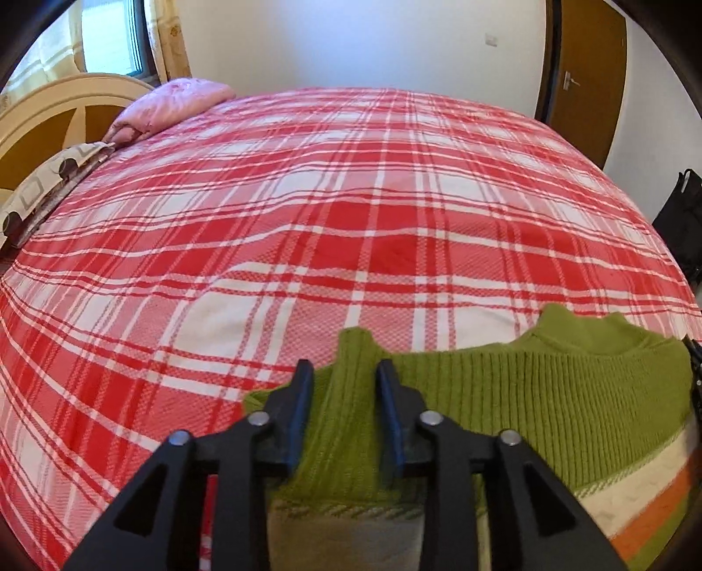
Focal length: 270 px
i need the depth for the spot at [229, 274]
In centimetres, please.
19.7 cm from the camera.

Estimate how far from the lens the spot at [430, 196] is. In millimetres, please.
It's about 250 mm away.

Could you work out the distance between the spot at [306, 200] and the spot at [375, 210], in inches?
approx 2.7 in

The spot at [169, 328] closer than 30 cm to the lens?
yes

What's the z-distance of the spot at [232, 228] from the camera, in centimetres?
Close to 23.4 cm.

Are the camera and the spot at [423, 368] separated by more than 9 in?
no

